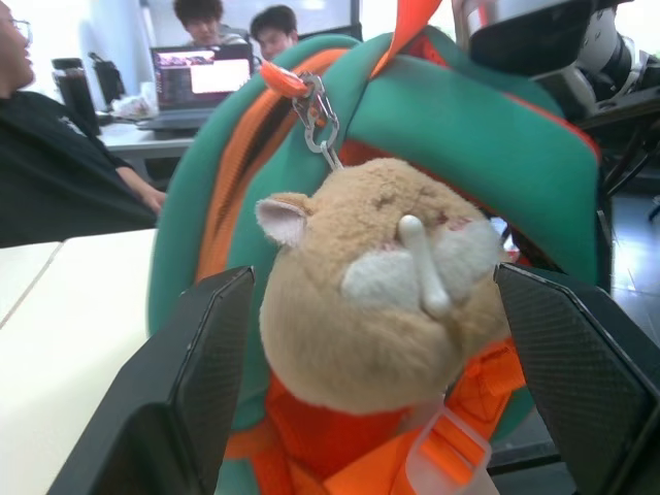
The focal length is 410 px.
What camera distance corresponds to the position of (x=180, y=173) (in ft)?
0.529

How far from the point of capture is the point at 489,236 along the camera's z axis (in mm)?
110

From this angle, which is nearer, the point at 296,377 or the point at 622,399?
the point at 622,399

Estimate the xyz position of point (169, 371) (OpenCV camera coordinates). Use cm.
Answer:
(-2.4, 1.9, 6.1)

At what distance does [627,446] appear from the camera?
61 millimetres

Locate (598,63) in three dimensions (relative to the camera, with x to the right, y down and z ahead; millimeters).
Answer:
(153, -106, 229)

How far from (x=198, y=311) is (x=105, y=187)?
0.942 meters

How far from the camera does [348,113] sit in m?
0.139

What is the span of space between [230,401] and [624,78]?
272 mm

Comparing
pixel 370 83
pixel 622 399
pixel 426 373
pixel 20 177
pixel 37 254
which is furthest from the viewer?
pixel 20 177

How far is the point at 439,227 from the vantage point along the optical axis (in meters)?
0.110

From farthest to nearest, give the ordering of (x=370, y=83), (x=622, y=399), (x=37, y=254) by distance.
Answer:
(x=37, y=254) → (x=370, y=83) → (x=622, y=399)

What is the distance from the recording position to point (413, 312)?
3.99 inches

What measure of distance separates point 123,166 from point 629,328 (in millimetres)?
1039

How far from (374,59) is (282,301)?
0.316ft

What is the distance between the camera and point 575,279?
3.23 inches

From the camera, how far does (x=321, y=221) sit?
0.108 metres

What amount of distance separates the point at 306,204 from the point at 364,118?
1.75 inches

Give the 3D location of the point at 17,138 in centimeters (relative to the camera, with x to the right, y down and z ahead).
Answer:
(-64.2, -22.7, 82.3)

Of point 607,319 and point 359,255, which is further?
point 359,255

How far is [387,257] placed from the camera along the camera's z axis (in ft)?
0.340

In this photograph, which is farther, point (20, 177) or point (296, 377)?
point (20, 177)

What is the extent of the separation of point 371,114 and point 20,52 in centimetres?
102.6
